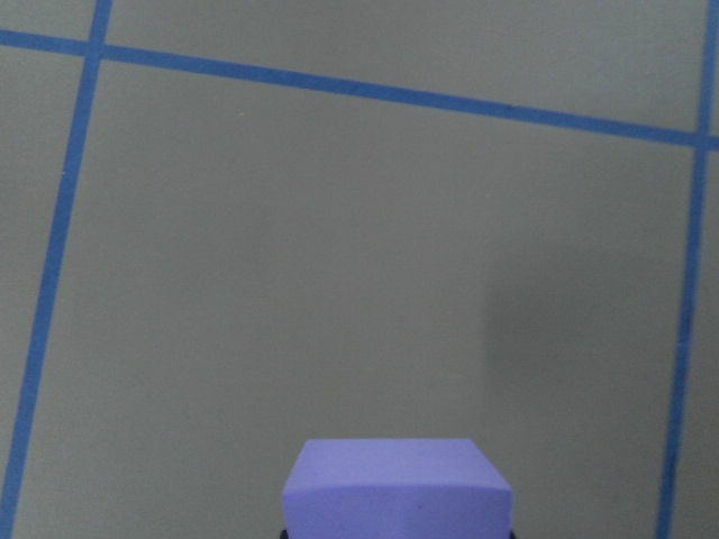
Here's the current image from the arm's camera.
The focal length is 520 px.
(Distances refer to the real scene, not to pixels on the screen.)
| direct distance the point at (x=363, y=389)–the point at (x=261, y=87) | 214 millimeters |
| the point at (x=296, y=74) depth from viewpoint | 354 millimeters |
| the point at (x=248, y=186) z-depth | 349 millimeters |
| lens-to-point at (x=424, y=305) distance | 352 millimeters |
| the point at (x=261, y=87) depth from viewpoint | 351 millimeters |
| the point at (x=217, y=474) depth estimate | 332 millimeters |
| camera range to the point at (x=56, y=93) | 342 millimeters |
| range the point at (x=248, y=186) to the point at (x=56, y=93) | 140 millimeters |
